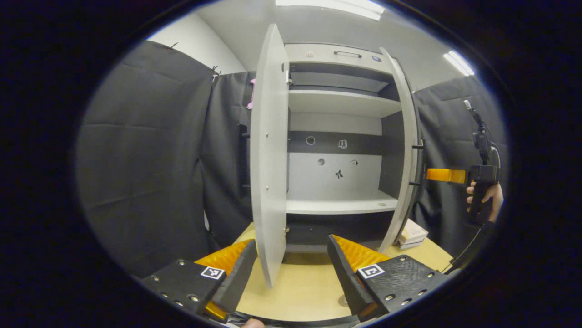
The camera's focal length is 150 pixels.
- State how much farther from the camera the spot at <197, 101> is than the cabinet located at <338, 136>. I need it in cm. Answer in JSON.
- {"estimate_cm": 11.6}
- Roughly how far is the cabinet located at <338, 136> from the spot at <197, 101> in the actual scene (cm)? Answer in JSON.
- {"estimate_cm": 104.2}
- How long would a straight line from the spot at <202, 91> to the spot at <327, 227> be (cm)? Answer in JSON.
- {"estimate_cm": 139.8}
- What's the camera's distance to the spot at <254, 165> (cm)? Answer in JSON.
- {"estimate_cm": 21.7}
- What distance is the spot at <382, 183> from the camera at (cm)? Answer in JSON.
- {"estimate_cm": 69.0}
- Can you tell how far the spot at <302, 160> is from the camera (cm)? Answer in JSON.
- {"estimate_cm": 75.7}
